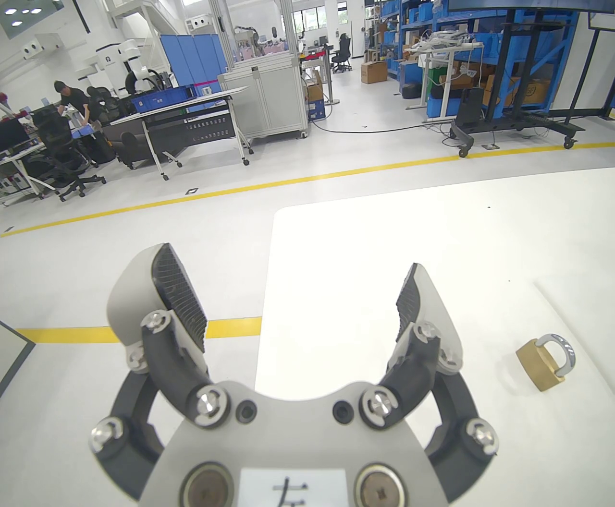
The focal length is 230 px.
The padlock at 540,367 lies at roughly 20.9 cm from the camera.
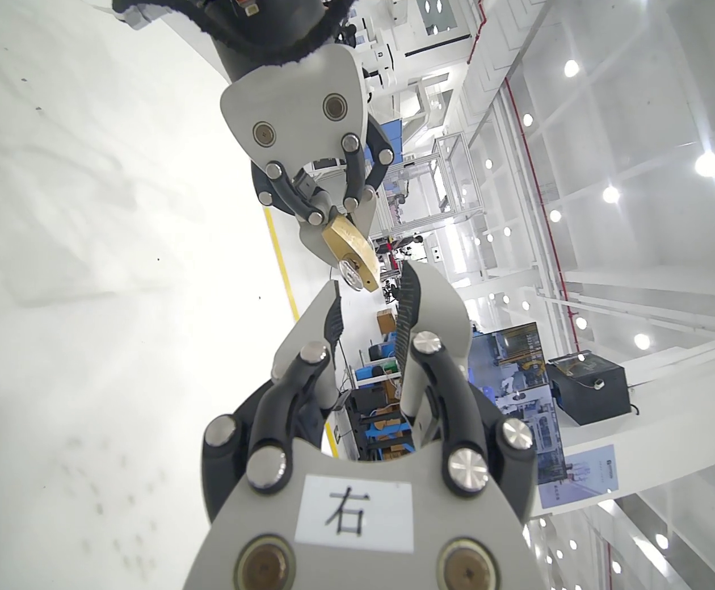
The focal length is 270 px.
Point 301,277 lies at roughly 272.9 cm from the camera.
